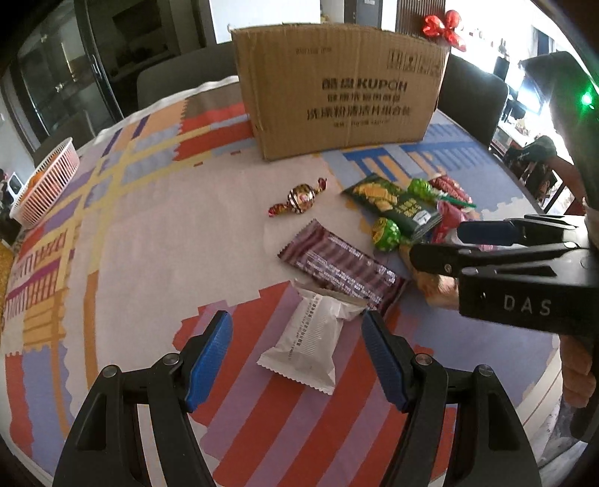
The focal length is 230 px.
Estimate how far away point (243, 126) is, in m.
0.299
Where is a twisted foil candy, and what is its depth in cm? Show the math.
Pixel: (300, 199)
Edge pixels: (291, 189), (307, 210)
Apparent size = √((307 - 291)² + (210 - 189)²) = 26 px
Physical size ≈ 2.3 cm
Depth = focal length × physical size / apparent size = 230 × 2.3 / 26 = 20.3 cm
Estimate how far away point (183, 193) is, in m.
0.230
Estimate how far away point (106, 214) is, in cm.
22.8
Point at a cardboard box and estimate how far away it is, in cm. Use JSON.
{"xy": [337, 94], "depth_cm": 18.5}
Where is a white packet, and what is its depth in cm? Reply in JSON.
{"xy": [315, 337], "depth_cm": 12.7}
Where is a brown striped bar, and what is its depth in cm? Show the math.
Pixel: (337, 270)
Edge pixels: (293, 237), (391, 302)
Apparent size = √((391 - 293)² + (302 - 237)²) = 118 px
Physical size ≈ 9.0 cm
Depth = focal length × physical size / apparent size = 230 × 9.0 / 118 = 17.5 cm
